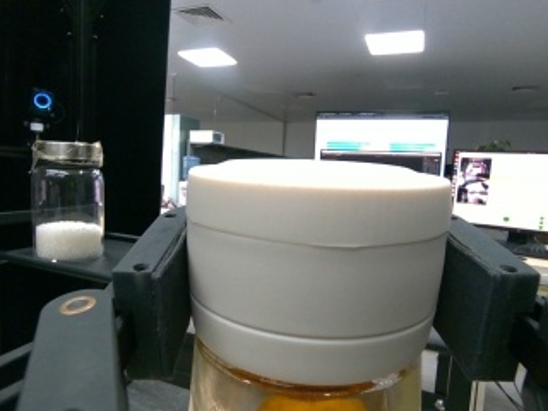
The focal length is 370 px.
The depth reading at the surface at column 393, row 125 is 4.49 m.
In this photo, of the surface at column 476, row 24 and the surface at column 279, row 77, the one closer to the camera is the surface at column 476, row 24.
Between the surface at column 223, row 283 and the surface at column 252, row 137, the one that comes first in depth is the surface at column 223, row 283.
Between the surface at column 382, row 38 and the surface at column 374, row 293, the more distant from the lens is the surface at column 382, row 38.
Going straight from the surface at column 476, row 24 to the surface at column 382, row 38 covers 0.86 m.
